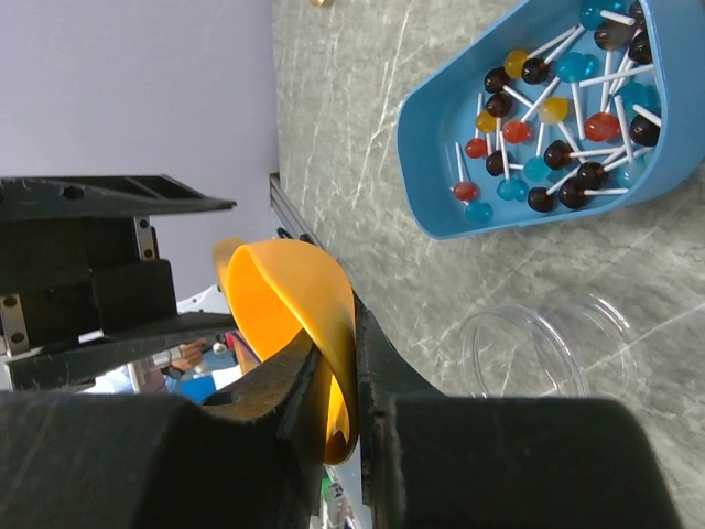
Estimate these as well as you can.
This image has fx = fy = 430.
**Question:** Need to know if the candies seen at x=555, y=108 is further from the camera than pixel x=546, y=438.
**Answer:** yes

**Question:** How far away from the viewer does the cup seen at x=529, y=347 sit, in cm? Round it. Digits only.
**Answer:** 30

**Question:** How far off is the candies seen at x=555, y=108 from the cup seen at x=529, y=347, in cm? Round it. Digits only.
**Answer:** 16

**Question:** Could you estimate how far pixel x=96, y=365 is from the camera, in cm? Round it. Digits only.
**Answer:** 23

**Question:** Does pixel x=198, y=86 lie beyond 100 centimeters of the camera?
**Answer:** no

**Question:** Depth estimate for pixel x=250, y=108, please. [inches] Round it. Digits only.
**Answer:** 30

